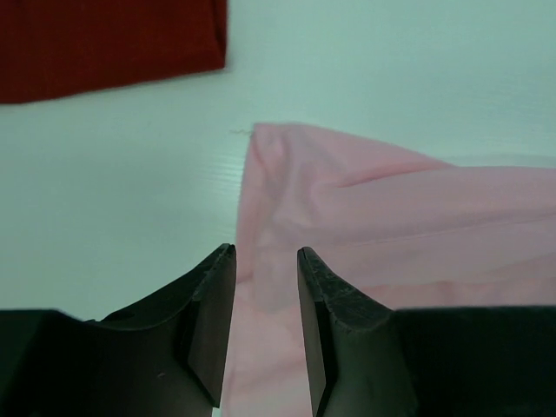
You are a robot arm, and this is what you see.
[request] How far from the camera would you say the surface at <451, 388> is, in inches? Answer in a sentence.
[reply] Looking through the camera, the surface at <451, 388> is about 1.2 in away.
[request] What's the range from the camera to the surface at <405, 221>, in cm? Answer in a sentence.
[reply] The z-distance from the camera to the surface at <405, 221> is 27.0 cm.
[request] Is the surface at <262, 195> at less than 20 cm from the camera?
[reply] No
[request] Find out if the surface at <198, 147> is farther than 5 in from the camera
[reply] Yes
